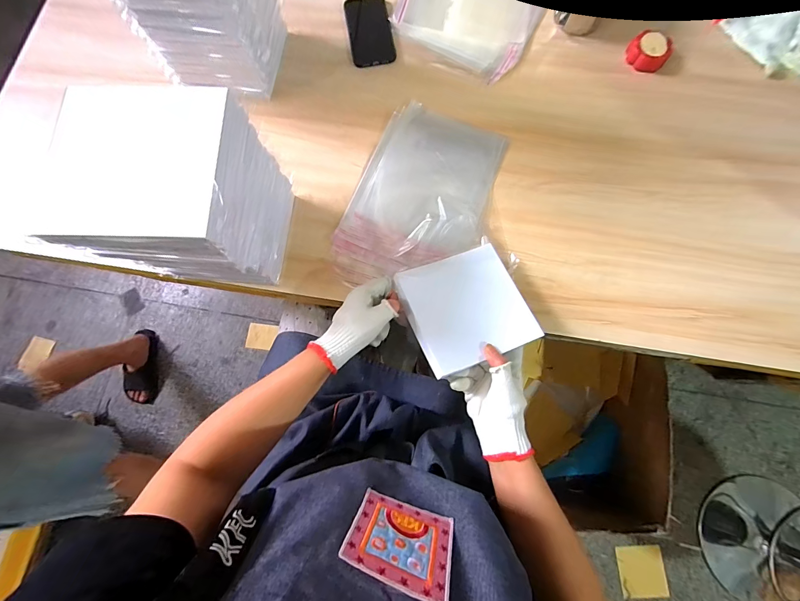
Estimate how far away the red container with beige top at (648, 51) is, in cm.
59.1
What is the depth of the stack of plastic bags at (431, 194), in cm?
54.3
